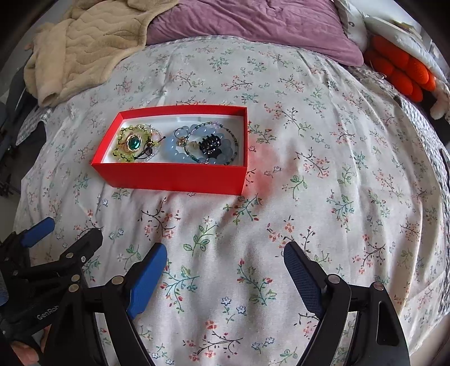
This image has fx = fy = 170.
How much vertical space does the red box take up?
4.7 cm
